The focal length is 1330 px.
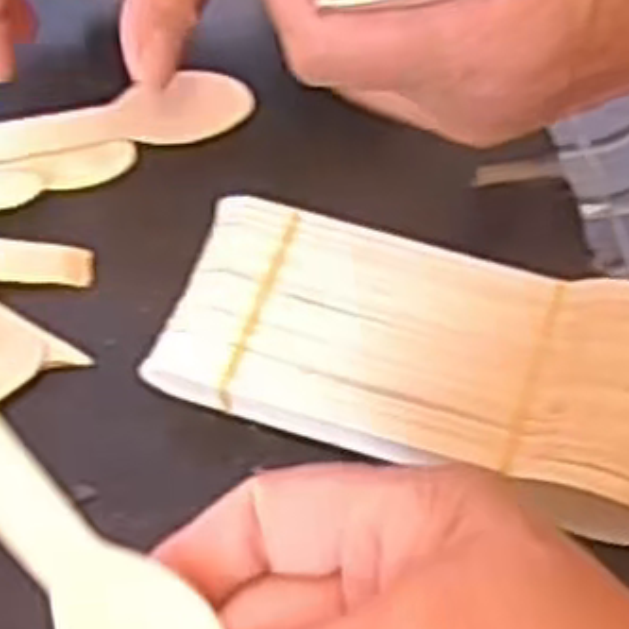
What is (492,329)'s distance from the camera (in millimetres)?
398

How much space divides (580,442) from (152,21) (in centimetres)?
18.6

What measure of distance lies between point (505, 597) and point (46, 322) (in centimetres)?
21.9

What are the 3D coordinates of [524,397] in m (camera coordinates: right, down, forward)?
(0.061, 0.024, 0.385)

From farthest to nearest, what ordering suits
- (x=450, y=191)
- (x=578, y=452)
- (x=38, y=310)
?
(x=450, y=191) > (x=38, y=310) > (x=578, y=452)

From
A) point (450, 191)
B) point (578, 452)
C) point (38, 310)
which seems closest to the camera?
point (578, 452)

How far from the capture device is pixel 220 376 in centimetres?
39.0

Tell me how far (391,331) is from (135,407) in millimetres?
80

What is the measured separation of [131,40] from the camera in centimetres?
42.5

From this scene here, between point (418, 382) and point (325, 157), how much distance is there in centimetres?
10.9

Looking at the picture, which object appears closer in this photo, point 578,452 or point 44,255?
point 578,452

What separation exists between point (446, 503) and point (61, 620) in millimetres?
82

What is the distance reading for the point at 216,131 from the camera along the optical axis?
1.526 ft

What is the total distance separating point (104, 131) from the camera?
455 mm

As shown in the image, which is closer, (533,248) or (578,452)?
(578,452)

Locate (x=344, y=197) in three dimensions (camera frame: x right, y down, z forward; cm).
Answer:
(1.0, -4.0, 45.5)

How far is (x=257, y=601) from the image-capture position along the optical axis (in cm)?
28.1

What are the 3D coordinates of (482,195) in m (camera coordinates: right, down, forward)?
(0.058, -0.041, 0.459)

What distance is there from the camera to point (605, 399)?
379 mm

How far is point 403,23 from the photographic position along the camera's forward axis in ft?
1.048

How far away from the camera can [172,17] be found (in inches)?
16.81

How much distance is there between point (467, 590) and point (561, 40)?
0.475ft
